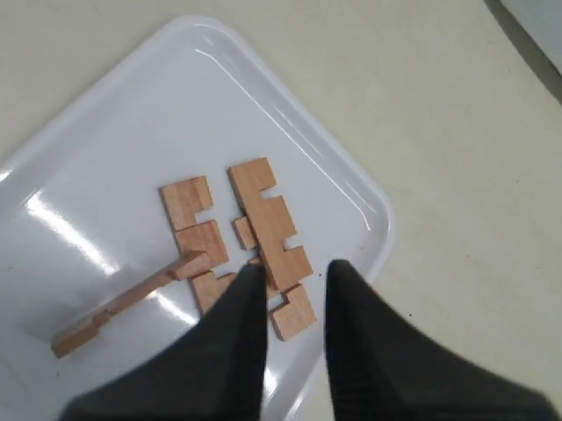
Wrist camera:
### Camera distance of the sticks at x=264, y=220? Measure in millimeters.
251 millimeters

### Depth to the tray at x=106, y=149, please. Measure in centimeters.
22 centimeters

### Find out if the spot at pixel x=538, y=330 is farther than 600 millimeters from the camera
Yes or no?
no

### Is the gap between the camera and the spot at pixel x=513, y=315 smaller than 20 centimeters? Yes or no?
no

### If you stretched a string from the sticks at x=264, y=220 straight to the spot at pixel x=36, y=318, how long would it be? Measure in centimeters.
12 centimeters

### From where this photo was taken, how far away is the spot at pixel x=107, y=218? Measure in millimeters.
213 millimeters

